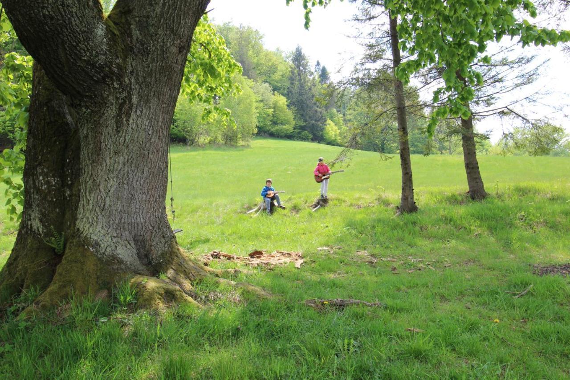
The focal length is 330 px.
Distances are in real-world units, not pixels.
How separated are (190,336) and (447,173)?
80.3 feet

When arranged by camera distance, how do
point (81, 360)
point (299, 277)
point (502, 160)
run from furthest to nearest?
point (502, 160) → point (299, 277) → point (81, 360)

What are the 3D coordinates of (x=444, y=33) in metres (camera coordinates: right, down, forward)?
(2.03, -1.99, 4.20)

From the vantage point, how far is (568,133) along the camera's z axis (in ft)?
145

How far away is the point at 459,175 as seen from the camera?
2227 centimetres

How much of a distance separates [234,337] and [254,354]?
38 centimetres

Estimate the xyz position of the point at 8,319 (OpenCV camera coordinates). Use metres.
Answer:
(-2.62, 1.22, 3.13)

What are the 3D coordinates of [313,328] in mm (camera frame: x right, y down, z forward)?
(273, 1339, 3186)

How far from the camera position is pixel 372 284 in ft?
17.3

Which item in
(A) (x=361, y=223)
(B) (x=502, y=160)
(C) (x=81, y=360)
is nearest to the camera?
(C) (x=81, y=360)

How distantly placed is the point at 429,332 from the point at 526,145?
1115 cm

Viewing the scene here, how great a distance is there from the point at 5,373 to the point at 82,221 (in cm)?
158

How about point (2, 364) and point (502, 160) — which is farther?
point (502, 160)

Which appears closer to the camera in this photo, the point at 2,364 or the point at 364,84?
the point at 2,364

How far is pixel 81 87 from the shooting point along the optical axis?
129 inches

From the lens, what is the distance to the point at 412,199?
11406 millimetres

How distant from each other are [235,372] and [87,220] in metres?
2.34

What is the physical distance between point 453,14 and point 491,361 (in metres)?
3.69

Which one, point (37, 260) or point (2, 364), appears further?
point (37, 260)

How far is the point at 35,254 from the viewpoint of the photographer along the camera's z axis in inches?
147

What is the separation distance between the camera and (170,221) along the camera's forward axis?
1401 cm

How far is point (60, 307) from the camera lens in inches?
125

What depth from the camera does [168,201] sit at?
18.4 m
